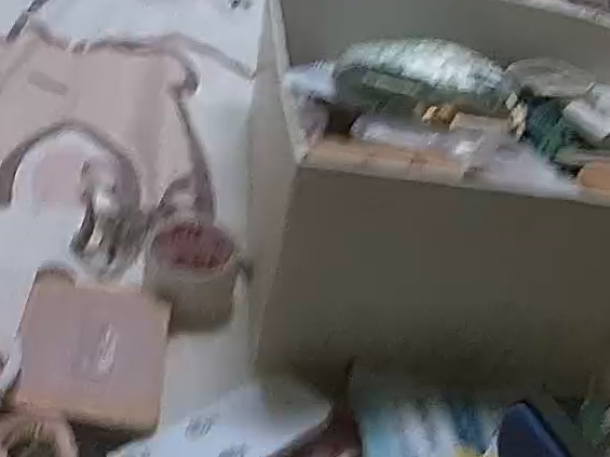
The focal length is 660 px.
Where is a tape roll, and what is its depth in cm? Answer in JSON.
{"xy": [193, 267], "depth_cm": 30.1}
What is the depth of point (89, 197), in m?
0.369
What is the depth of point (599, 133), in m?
0.345
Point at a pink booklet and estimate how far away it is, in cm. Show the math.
Pixel: (94, 353)
Opposite edges: (21, 343), (165, 366)
Apparent size = √((165 − 21)² + (366 − 343)²) = 146 px
True size ≈ 6.0 cm
Depth = focal length × true size / apparent size = 660 × 6.0 / 146 = 27.1 cm
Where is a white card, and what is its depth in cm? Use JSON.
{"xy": [218, 451], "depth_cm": 23.1}
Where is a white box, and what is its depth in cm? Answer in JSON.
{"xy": [526, 272], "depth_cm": 23.0}
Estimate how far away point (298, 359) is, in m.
0.262
